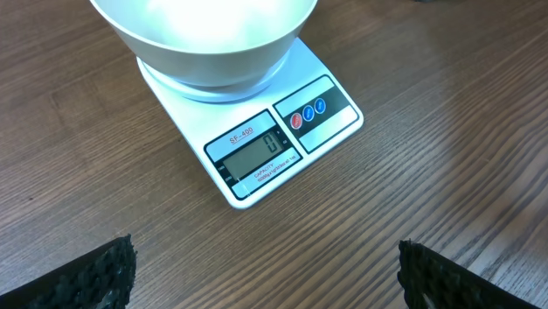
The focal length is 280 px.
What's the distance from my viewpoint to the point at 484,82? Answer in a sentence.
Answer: In camera coordinates, the point at 484,82 has a depth of 13.1 inches.
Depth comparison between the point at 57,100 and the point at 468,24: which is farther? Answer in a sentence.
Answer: In terms of distance to the camera, between the point at 57,100 and the point at 468,24 the larger belongs to the point at 468,24.
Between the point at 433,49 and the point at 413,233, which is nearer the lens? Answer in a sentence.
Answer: Out of the point at 413,233 and the point at 433,49, closest to the camera is the point at 413,233.
